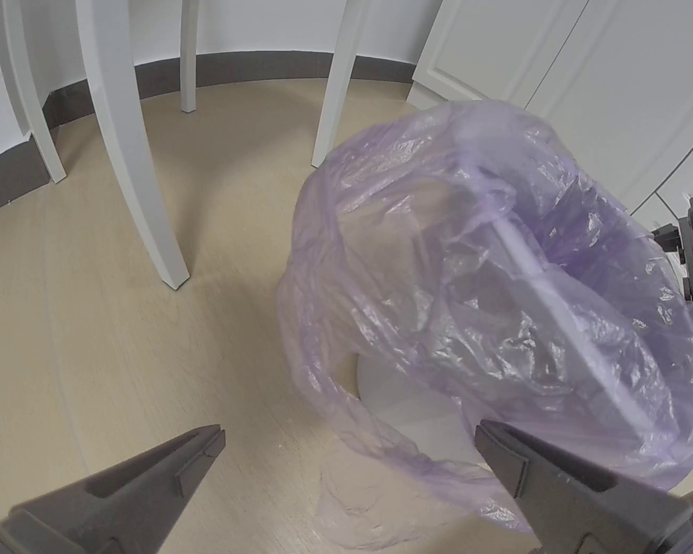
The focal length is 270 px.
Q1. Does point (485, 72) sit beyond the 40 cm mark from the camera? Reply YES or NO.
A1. YES

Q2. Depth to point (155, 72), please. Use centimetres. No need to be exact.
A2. 51

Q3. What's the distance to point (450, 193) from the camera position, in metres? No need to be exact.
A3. 0.09

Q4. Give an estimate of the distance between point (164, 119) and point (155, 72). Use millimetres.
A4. 189

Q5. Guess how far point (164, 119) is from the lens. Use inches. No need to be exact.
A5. 20

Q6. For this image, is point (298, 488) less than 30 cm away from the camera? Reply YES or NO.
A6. YES

